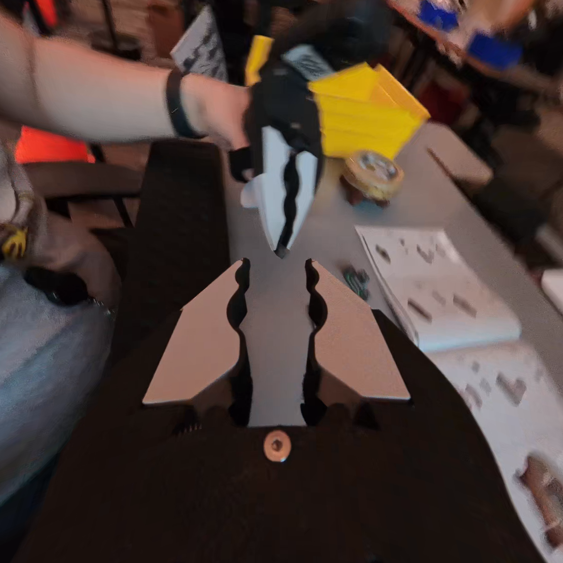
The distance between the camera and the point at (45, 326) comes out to 19cm.
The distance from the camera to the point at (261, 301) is 26cm.
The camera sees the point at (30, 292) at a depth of 19cm.
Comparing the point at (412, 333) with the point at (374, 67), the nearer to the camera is the point at (412, 333).
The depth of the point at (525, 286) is 38cm.
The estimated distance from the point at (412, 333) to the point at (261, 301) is 17cm.
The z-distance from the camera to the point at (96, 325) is 23cm.
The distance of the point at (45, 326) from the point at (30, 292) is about 3cm.
